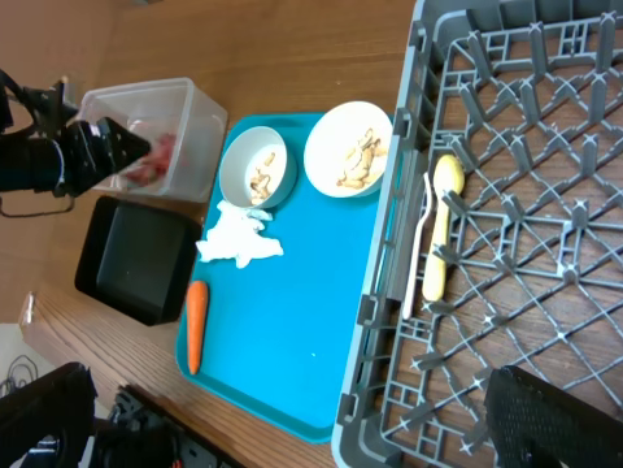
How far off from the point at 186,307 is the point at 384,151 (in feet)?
1.245

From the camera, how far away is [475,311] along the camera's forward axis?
1.444ft

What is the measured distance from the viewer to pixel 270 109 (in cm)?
65.5

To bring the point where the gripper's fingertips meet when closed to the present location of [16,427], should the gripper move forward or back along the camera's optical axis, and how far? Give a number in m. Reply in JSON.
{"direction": "back", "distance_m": 0.028}

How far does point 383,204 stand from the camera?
41.4 cm

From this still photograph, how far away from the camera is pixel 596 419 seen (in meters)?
0.069

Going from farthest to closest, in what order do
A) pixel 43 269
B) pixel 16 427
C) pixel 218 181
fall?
pixel 43 269, pixel 218 181, pixel 16 427

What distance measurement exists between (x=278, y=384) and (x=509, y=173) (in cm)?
37.5

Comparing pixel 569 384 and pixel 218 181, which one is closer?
pixel 569 384

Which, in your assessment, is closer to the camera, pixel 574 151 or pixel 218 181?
pixel 574 151

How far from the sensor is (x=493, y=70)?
1.525 feet

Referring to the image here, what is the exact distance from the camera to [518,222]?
42.8 cm

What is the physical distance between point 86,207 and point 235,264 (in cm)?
46.6

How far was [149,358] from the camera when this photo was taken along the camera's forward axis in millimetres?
691

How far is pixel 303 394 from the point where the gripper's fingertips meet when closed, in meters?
0.465

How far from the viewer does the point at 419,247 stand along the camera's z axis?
458mm

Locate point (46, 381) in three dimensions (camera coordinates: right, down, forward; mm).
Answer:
(-51, 28, 78)

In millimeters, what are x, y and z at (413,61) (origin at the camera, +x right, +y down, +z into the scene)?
(102, -173, 428)

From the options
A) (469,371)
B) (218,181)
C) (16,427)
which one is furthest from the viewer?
(218,181)

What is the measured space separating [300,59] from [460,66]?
253mm

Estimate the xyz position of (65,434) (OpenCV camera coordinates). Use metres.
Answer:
(-0.049, 0.040, 0.081)

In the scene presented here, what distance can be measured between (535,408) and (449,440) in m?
0.400

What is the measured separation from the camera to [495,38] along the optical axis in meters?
0.470

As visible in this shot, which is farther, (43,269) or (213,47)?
(43,269)

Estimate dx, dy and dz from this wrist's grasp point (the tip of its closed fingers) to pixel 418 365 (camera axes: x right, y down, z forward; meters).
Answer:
(0.102, 0.086, 0.295)

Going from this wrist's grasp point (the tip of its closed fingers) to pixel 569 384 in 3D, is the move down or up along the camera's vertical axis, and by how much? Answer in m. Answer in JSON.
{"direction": "down", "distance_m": 0.099}

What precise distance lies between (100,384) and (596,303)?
0.765 meters
